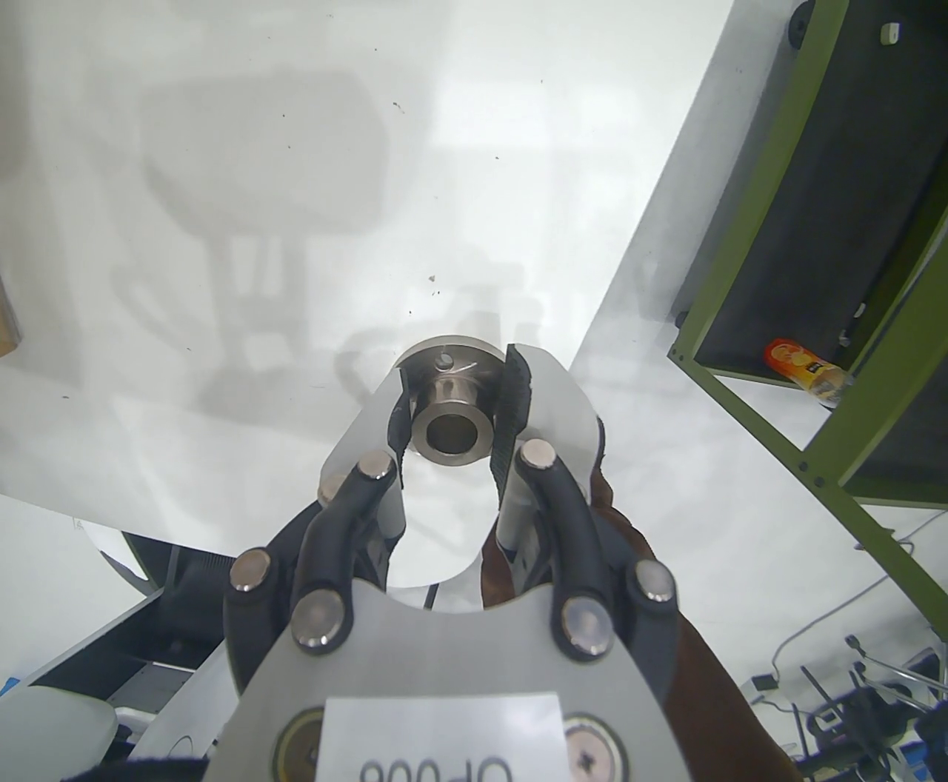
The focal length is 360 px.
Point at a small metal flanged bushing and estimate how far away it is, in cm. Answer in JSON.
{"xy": [452, 375], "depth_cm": 12.4}
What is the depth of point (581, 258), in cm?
11.4
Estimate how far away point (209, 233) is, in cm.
11.4
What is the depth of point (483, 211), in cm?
10.8
